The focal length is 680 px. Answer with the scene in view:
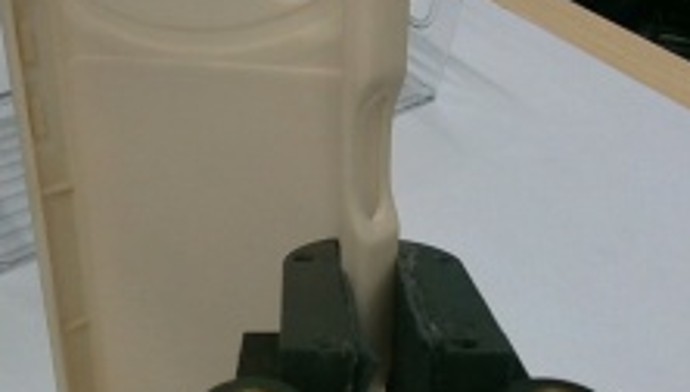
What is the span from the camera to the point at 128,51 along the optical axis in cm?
11.5

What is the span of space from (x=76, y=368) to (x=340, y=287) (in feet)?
0.293

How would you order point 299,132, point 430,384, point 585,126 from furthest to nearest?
1. point 585,126
2. point 299,132
3. point 430,384

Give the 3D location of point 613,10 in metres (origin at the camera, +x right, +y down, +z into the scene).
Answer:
(0.681, -0.466, 1.804)

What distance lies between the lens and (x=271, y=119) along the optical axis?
10.7cm

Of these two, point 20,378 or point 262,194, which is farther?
point 20,378

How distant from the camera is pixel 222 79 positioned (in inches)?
4.29

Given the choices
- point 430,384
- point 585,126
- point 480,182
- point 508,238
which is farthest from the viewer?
point 585,126

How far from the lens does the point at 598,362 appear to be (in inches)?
9.88

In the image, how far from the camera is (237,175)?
4.60 inches

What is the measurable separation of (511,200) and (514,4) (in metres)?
0.252

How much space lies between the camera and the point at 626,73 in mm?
460

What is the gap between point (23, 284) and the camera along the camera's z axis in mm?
244

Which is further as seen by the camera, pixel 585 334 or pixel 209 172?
pixel 585 334

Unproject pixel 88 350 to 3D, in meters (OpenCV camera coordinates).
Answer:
(-0.060, 0.036, 0.152)

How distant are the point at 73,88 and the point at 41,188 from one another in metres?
0.020

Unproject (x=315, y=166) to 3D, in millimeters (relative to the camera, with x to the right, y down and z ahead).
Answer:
(-5, -4, 107)

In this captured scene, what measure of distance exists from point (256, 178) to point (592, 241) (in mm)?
224

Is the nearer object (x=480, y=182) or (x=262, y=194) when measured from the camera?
(x=262, y=194)

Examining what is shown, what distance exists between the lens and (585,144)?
357 mm

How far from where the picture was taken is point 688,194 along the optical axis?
335mm

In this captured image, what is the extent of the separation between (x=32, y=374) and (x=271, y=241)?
0.469ft

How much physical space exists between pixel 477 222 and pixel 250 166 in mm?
201
